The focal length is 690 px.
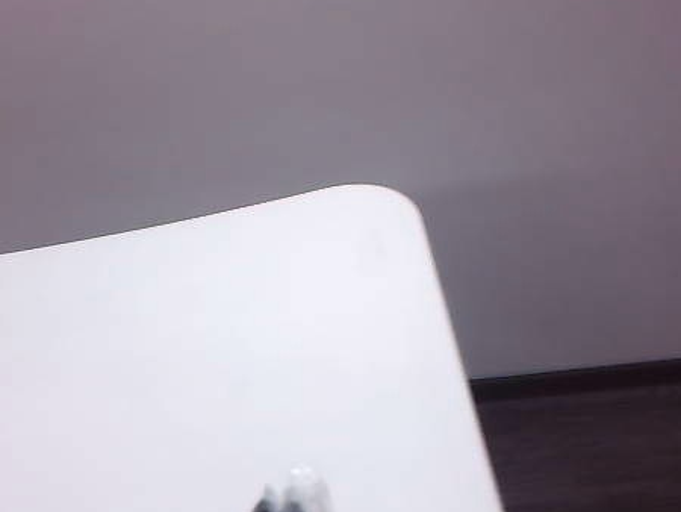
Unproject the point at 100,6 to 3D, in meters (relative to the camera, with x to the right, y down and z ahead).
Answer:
(-0.250, -0.259, 0.716)

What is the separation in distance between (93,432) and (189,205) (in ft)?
1.842

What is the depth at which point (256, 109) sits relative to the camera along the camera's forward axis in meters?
0.803

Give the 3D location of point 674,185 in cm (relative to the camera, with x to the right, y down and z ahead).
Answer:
(43.7, -9.2, 90.9)

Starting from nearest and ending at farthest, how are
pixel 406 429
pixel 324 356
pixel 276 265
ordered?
pixel 406 429
pixel 324 356
pixel 276 265

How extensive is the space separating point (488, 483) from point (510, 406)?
39.95 inches

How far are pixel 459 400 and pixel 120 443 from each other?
17.2 cm

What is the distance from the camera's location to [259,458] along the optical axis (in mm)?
332

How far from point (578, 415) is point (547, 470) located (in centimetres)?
13.1

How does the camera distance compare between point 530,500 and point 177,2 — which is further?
point 530,500

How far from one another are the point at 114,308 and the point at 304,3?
1.426 feet

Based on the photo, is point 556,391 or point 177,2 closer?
point 177,2

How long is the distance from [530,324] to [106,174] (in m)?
0.659

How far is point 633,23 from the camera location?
76.3 centimetres

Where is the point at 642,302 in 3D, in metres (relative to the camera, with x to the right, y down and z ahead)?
(0.459, 0.070, 1.054)

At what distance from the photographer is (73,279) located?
45.2 centimetres

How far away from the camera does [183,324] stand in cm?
40.9

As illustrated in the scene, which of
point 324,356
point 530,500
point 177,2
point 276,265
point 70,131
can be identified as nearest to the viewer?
point 324,356

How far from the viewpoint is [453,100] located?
810 millimetres

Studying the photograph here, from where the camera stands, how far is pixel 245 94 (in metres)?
0.791

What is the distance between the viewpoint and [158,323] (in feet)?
1.352

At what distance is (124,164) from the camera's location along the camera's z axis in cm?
84.2
